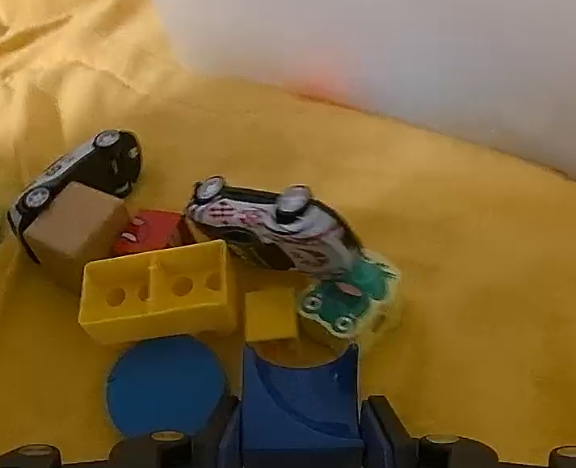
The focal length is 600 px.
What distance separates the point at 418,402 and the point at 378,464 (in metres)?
0.062

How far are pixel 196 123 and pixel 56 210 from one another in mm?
82

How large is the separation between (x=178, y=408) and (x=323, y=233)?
0.066 m

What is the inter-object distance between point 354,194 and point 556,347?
0.092 m

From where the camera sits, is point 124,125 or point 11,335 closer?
point 11,335

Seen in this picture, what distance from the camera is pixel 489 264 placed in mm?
192

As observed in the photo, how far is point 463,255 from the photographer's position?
19.6 cm

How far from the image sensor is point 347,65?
9.25 inches

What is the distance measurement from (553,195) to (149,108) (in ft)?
0.598

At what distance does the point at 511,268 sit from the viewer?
0.619 feet

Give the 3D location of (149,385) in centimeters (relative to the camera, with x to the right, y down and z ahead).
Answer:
(-4.2, 4.5, 17.6)

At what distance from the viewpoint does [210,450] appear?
0.325 feet

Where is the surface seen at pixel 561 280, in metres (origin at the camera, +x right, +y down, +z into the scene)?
(0.089, 0.014, 0.182)

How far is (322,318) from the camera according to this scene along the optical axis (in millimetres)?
172

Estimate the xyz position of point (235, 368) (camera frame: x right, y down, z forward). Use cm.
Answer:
(-1.6, 4.1, 18.1)

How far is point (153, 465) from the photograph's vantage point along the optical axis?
83mm

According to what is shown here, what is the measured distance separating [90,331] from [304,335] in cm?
6.7

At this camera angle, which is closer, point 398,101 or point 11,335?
point 11,335

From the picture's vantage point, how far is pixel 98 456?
16.9 cm

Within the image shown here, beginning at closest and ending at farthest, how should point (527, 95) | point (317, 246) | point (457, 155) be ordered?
point (317, 246), point (527, 95), point (457, 155)

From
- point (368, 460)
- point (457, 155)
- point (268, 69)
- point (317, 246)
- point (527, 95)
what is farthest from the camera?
point (268, 69)

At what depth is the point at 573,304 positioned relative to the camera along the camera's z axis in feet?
0.574

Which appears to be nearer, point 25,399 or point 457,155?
point 25,399
